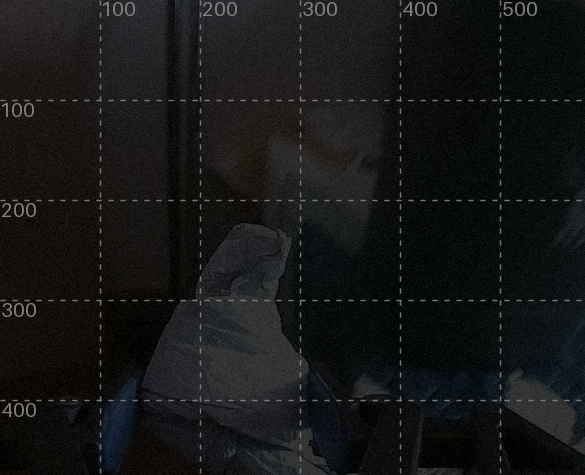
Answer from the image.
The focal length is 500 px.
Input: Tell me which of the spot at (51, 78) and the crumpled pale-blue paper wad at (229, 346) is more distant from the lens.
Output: The spot at (51, 78).
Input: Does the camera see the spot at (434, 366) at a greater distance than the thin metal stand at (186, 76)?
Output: No.
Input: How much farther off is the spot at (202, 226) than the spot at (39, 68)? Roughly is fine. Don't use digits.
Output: Thirty centimetres.
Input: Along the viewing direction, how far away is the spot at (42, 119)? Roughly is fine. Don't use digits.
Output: Fifty-five centimetres.
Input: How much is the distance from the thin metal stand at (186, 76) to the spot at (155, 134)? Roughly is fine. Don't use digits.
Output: Fourteen centimetres.
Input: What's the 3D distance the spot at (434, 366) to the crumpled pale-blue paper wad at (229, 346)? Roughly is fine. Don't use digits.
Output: Thirty-one centimetres.
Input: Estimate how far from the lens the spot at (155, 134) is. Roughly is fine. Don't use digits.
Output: Seventy-two centimetres.
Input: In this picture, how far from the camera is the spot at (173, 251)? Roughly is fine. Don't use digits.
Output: Seventy-six centimetres.
